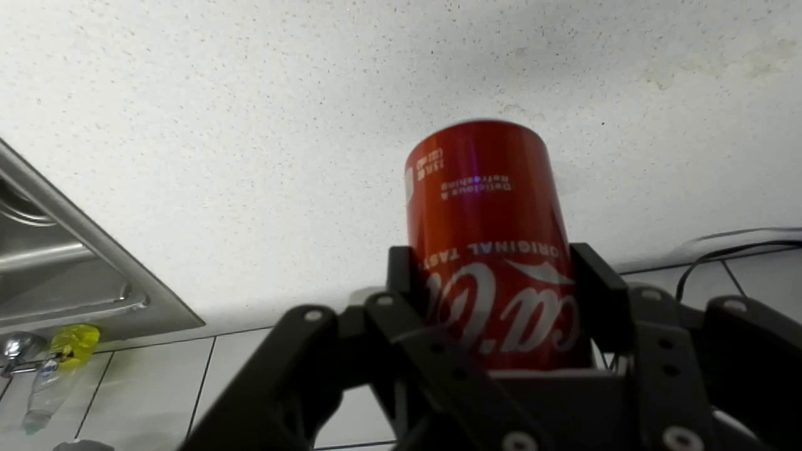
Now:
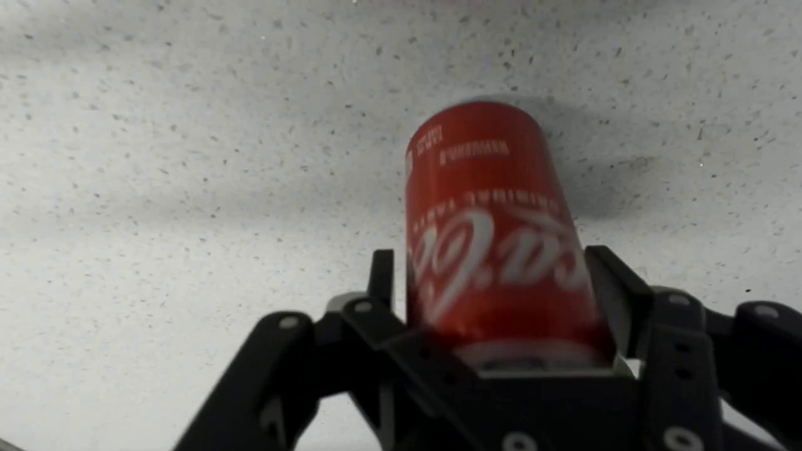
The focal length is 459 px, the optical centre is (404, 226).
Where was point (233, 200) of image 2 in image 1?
[333, 92]
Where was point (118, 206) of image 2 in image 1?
[278, 101]
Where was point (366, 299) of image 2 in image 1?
on the gripper
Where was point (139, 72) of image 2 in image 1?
[297, 29]
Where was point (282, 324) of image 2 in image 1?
on the gripper
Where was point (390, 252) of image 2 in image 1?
on the gripper
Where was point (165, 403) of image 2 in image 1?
[284, 248]
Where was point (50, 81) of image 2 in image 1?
[259, 38]
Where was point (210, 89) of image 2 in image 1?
[326, 34]
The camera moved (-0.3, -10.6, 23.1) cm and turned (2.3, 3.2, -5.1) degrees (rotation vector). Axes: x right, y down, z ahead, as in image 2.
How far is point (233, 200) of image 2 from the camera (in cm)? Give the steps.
In image 1: (333, 92)
Lens distortion: small
Corrected for the turn = (333, 92) rotated by (-2.3, -3.2, 5.1) degrees = (319, 104)
Parallax in y = 104 - 200 = -96 px
Pixels from centre = 104 - 226 = -122 px
Depth = (focal length × move down - pixels from centre × move ahead) / parallax = (459 × (-10.6) - (-122) × 23.1) / (-96) = (-4865.4 - (-2818.2)) / (-96) = -2047.2 / (-96) = 21.3 cm
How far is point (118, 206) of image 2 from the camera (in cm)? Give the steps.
In image 1: (278, 101)
Lens distortion: small
Corrected for the turn = (278, 101) rotated by (-2.3, -3.2, 5.1) degrees = (262, 107)
Parallax in x = 262 - 118 = 144 px
Pixels from centre = 262 - 404 = -142 px
Depth = (focal length × move right - pixels from centre × move ahead) / parallax = (459 × (-0.3) - (-142) × 23.1) / 144 = (-137.7 - (-3280.2)) / 144 = 3142.5 / 144 = 21.8 cm
